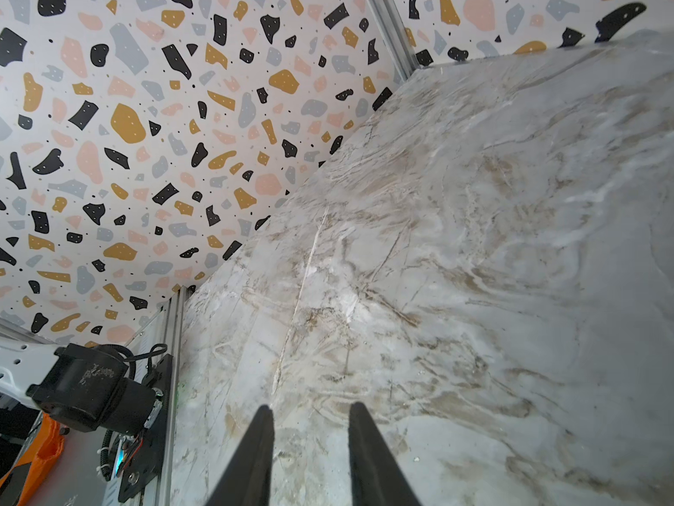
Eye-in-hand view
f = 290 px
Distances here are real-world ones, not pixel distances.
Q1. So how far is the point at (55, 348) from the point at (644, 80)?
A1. Roughly 70.8 centimeters

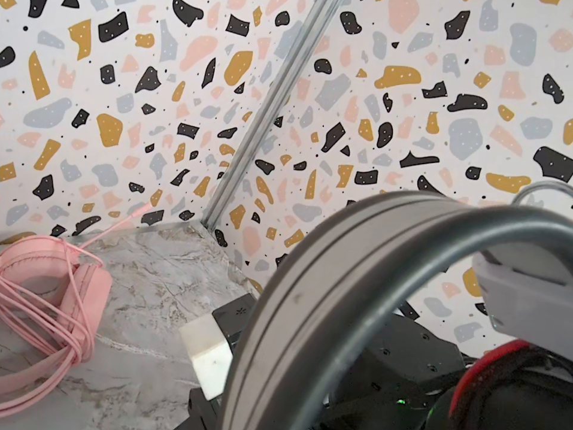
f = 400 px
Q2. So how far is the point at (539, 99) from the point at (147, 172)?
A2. Roughly 63.9 centimeters

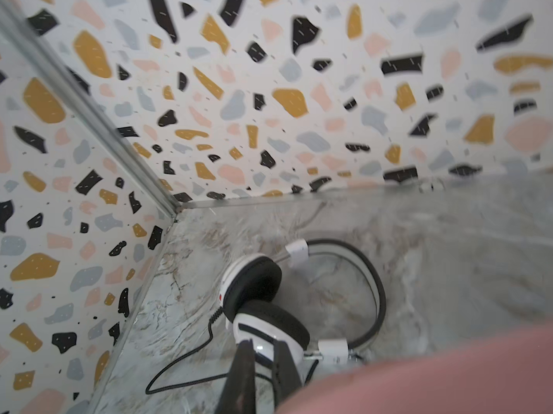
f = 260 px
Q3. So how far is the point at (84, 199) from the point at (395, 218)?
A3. Roughly 56.2 centimeters

